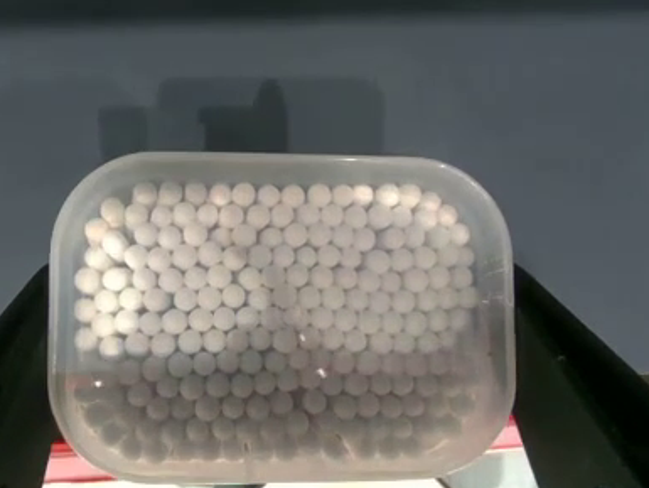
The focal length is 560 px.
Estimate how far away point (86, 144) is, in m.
0.187
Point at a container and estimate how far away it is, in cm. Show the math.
Position in the image: (282, 286)
Edges: (49, 318), (513, 318)
Apparent span = 513 − 49 = 464 px
True span ≈ 8.9 cm
Depth = focal length × true span ÷ apparent span = 560 × 8.9 ÷ 464 = 10.7 cm
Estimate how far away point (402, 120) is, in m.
0.196
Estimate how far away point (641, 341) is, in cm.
18.9
